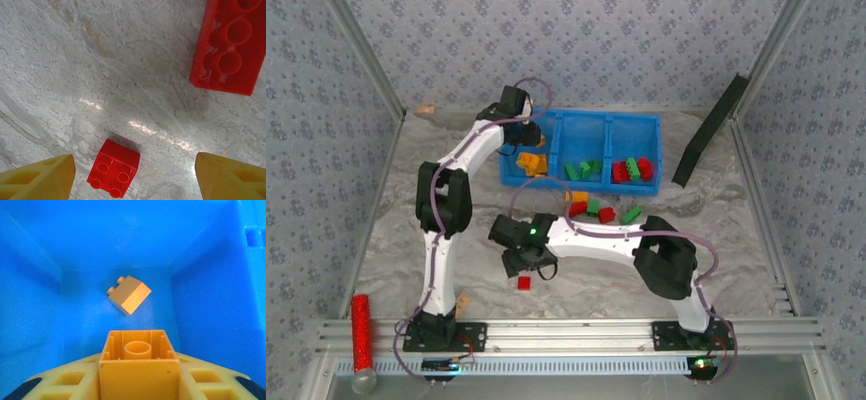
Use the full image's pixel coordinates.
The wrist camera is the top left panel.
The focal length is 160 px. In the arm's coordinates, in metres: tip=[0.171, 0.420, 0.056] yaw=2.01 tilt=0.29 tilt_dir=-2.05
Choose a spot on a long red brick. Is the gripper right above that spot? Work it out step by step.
Long red brick: at (226, 46)
Going straight down, the gripper lands at: (143, 133)
Offset right in the image ≈ 0.049 m
Offset up in the image ≈ 0.063 m
Image right, in the arm's axes = (cos(yaw), sin(yaw)) = (cos(2.01), sin(2.01)) = (-0.425, 0.905)
Image up, in the arm's axes = (-sin(yaw), cos(yaw)) = (-0.905, -0.425)
Move = offset right × image right + offset up × image up = 0.049 × (-0.425, 0.905) + 0.063 × (-0.905, -0.425) = (-0.078, 0.018) m
Target = tip + move = (0.171, 0.420) + (-0.078, 0.018) = (0.093, 0.438) m
Distance to move = √((-0.078)² + 0.018²) = 0.080 m
Lined up (within 0.02 m)? 0.080 ≥ 0.02, so no
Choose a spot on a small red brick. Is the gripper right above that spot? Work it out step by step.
Small red brick: at (114, 172)
Going straight down, the gripper lands at: (143, 133)
Offset right in the image ≈ -0.019 m
Offset up in the image ≈ -0.024 m
Image right, in the arm's axes = (cos(yaw), sin(yaw)) = (cos(2.01), sin(2.01)) = (-0.425, 0.905)
Image up, in the arm's axes = (-sin(yaw), cos(yaw)) = (-0.905, -0.425)
Move = offset right × image right + offset up × image up = -0.019 × (-0.425, 0.905) + (-0.024) × (-0.905, -0.425) = (0.030, -0.007) m
Target = tip + move = (0.171, 0.420) + (0.030, -0.007) = (0.201, 0.413) m
Distance to move = √(0.030² + (-0.007)²) = 0.031 m
Lined up (within 0.02 m)? 0.031 ≥ 0.02, so no
